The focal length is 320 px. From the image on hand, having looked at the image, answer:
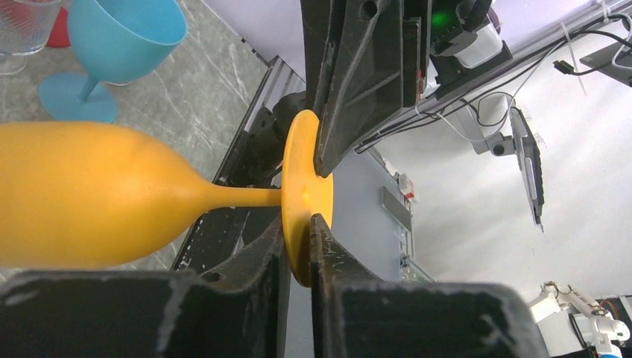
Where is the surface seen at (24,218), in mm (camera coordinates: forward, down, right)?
(116, 14, -106)

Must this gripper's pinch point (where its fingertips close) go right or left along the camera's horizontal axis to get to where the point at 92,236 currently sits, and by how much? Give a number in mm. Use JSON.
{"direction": "left", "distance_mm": 82}

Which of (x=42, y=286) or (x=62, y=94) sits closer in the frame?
(x=42, y=286)

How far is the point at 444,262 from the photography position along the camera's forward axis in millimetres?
1716

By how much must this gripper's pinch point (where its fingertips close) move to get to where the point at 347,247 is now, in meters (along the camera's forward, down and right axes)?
(0.497, 0.115, 0.071)

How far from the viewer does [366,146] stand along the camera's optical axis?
83.7 cm

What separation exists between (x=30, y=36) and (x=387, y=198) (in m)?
0.759

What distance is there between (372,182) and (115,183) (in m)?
0.750

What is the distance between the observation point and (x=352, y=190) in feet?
2.448

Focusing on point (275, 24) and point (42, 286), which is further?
point (275, 24)

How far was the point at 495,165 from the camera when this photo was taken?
109.6 cm

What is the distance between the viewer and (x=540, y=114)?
3.021 ft

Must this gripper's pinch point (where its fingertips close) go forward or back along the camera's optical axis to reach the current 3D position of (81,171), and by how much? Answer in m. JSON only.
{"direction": "back", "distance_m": 0.029}

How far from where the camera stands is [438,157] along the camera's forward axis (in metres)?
1.087

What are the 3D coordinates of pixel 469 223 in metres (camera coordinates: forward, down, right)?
(1.396, 0.184, 0.675)

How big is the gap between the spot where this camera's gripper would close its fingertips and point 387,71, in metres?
0.097

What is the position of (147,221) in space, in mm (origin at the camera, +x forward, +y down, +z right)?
(133, 17, -69)

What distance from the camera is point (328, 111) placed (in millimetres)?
152

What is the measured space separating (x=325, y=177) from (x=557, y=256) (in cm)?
187.9

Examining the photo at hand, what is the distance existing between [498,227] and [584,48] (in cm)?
95.7

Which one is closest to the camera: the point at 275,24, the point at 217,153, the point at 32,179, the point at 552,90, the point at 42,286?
the point at 42,286

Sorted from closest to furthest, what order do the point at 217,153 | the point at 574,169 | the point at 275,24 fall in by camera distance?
1. the point at 217,153
2. the point at 275,24
3. the point at 574,169

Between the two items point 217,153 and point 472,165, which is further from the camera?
point 472,165

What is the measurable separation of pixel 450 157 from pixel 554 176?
0.394 meters

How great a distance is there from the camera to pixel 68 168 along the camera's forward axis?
0.119 meters

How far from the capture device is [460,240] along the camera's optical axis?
151.9 cm
